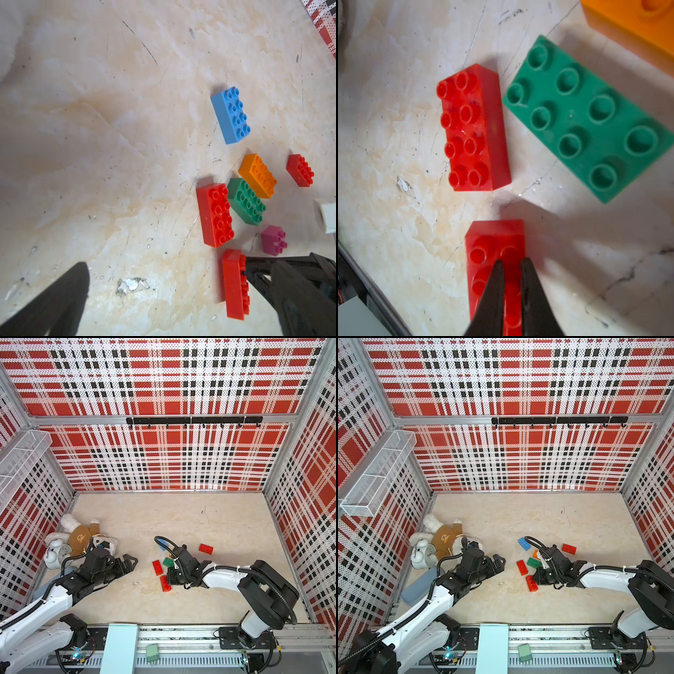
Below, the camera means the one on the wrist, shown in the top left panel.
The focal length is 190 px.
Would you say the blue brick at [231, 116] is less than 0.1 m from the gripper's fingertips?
No.
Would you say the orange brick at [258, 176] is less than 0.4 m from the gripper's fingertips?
Yes.
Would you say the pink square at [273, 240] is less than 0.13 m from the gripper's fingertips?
No.
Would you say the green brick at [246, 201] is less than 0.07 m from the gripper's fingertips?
No.
